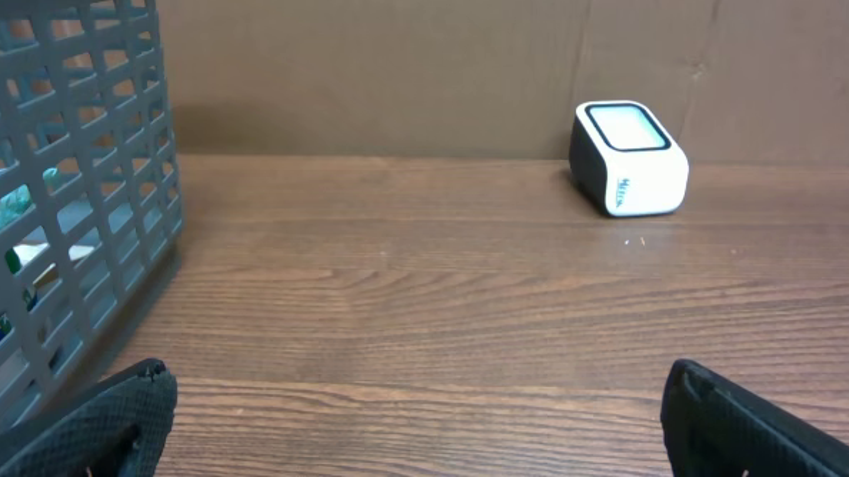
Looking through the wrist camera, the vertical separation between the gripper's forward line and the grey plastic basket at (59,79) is 0.035 metres up.
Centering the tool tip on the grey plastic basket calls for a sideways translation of 0.176 metres to the left.
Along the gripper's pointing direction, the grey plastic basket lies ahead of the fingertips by 0.167 metres.
